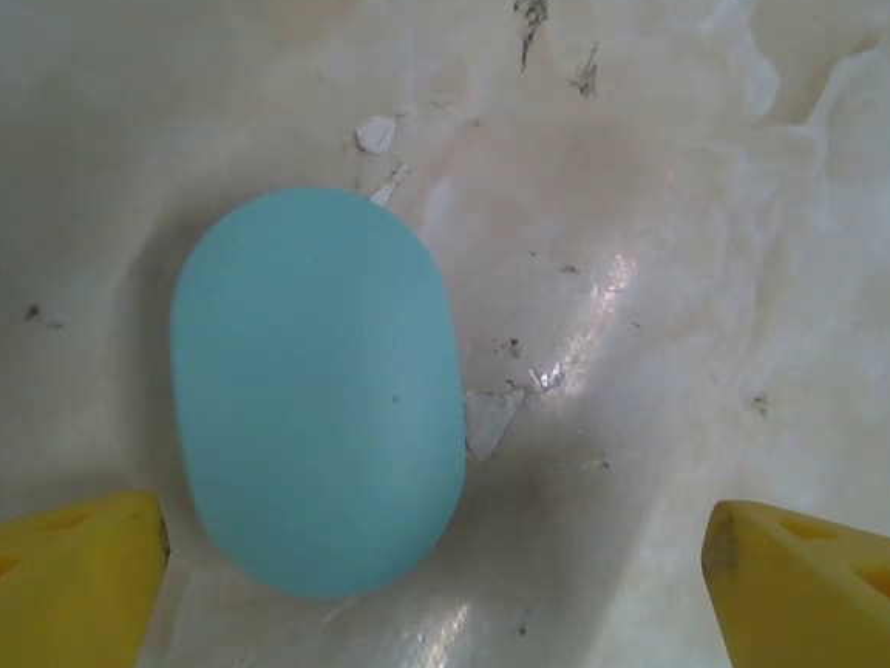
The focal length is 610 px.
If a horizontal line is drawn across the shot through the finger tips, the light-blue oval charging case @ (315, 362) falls above it.
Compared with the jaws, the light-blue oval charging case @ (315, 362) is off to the left.
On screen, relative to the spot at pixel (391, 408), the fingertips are lower.
